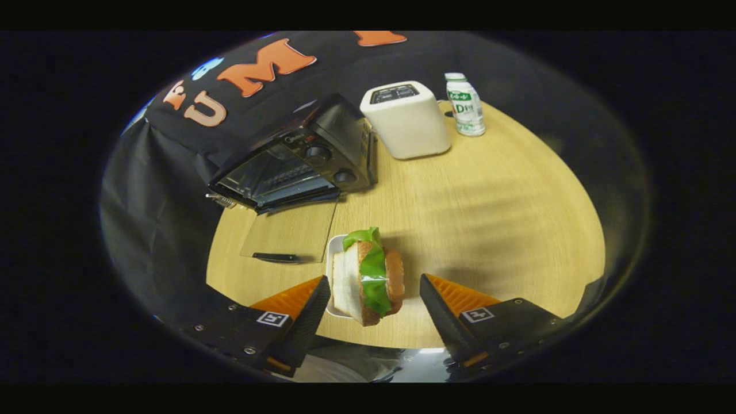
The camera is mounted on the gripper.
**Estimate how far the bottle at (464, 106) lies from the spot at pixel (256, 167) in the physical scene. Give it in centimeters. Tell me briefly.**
Somewhere around 55.4 cm.

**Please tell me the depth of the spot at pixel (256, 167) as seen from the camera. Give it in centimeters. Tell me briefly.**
Looks like 45.8 cm.

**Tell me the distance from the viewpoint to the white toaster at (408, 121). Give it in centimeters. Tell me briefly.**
Maybe 26.8 cm.

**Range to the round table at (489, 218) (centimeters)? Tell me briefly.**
Approximately 25.3 cm.

